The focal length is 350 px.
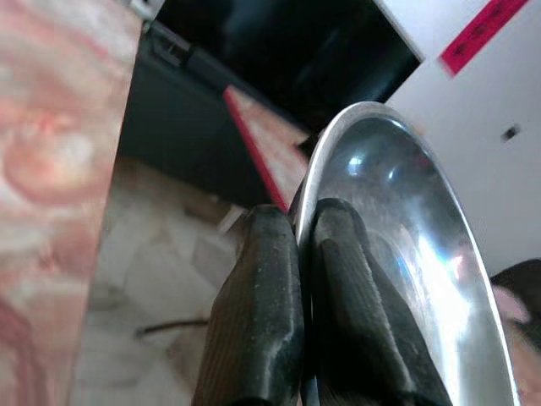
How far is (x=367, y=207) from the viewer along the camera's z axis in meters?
0.181

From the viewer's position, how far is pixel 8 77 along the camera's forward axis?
26.5 cm

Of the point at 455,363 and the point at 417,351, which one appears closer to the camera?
the point at 417,351

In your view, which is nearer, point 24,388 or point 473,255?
point 24,388

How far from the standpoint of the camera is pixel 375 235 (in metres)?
0.185

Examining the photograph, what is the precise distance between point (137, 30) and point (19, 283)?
24.74 inches

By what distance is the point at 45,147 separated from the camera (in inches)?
9.23

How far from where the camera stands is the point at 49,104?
0.275 metres

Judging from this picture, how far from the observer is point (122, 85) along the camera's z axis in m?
0.405

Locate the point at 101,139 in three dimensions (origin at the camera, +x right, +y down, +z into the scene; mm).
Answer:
(-146, -55, 287)

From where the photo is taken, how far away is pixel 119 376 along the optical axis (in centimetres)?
89.4

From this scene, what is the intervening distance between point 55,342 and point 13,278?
37 millimetres

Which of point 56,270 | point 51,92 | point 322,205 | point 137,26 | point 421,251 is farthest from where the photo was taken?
point 137,26

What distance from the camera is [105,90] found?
1.192 feet

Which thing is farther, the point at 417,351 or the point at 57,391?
the point at 57,391

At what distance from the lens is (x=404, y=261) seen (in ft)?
0.643

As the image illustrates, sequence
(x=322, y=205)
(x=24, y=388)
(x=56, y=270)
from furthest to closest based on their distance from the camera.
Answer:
(x=56, y=270) → (x=24, y=388) → (x=322, y=205)

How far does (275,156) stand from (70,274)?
486 mm

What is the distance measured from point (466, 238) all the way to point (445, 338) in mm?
61

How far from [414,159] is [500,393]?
0.134 metres

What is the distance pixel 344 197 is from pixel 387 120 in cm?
4.2

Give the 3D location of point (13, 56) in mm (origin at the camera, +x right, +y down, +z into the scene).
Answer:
(-226, -129, 293)

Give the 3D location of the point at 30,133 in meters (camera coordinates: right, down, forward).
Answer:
(-0.170, -0.050, 0.235)
